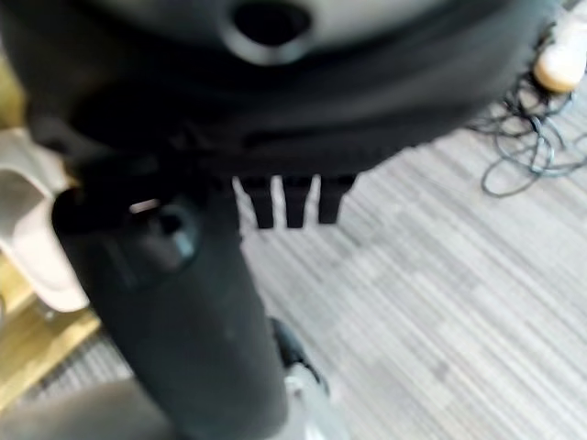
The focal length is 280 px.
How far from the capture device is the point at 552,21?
0.646 m

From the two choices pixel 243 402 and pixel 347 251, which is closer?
pixel 243 402

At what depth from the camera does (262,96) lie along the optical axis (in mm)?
50

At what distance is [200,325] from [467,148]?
2.397 feet

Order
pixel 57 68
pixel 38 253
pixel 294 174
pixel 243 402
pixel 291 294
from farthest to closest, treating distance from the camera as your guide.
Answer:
pixel 291 294 > pixel 38 253 > pixel 243 402 > pixel 294 174 > pixel 57 68

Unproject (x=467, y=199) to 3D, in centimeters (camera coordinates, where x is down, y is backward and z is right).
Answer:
(-6.1, -60.2, 37.3)

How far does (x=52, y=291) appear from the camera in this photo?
292 millimetres

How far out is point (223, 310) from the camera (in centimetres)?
7.3

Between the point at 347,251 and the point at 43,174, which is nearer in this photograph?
the point at 43,174

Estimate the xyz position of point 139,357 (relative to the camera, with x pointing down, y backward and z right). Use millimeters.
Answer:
(33, -70, -39)

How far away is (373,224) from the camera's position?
1.981ft

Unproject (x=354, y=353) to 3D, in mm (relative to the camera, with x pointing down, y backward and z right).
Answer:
(238, -527, 115)

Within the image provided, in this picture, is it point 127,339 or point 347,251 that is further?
point 347,251

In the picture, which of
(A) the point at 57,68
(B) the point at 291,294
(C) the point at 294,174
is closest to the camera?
(A) the point at 57,68

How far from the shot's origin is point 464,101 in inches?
2.08

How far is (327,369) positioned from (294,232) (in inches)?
10.93

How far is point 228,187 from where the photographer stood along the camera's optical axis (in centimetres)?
7.8

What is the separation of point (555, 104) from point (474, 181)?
253 mm

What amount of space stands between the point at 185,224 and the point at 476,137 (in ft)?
2.469

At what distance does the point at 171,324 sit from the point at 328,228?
1.810ft

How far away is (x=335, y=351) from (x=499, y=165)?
0.531 metres

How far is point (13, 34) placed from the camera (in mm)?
43

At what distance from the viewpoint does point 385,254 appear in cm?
58.4
